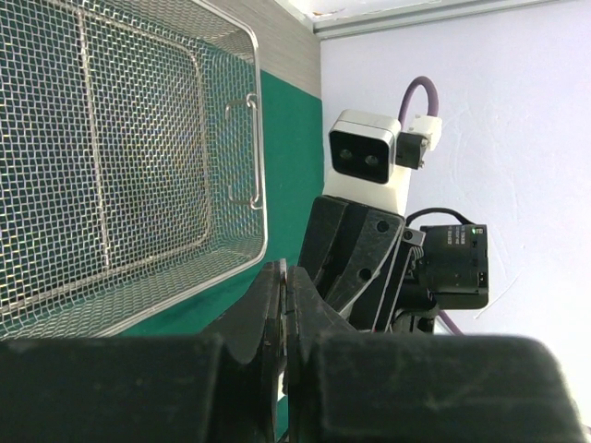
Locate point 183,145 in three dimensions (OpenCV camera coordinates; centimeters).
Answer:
(-11.8, -8.0, 41.8)

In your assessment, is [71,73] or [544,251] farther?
[544,251]

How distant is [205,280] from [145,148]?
0.14 meters

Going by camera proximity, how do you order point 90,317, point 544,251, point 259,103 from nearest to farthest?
1. point 90,317
2. point 259,103
3. point 544,251

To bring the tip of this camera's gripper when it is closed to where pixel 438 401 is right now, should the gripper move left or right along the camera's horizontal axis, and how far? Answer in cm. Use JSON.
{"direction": "right", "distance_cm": 1.6}

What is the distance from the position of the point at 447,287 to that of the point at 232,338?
273 millimetres

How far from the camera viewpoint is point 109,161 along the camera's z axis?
1.088 feet

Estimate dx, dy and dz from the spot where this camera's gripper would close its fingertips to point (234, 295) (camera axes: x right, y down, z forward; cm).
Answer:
(-7.5, 7.8, 36.9)

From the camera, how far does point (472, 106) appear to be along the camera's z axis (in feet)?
2.48

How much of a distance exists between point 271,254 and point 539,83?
0.56 m

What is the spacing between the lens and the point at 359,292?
0.24 metres

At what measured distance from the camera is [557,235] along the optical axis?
734mm

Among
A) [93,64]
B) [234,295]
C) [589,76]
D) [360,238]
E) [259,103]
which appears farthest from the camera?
[589,76]

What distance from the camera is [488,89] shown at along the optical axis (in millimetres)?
740

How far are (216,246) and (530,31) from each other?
2.178ft

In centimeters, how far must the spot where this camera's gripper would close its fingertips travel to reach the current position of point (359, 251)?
10.6

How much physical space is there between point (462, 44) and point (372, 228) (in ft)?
2.14

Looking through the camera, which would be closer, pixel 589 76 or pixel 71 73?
pixel 71 73

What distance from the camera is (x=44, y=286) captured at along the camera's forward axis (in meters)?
0.28

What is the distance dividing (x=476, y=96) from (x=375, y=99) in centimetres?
18.8

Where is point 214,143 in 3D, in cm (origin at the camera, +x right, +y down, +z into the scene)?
(-9.2, -8.9, 45.4)

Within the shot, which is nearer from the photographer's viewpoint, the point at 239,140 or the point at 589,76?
the point at 239,140

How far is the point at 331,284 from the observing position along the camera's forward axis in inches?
9.90

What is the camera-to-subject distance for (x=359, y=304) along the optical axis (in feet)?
0.83

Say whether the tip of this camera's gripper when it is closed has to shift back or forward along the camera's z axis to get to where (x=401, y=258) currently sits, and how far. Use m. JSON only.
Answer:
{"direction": "forward", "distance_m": 0.115}

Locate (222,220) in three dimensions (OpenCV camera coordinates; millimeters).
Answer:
(-87, -2, 469)

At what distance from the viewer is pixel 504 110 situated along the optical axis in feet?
2.41
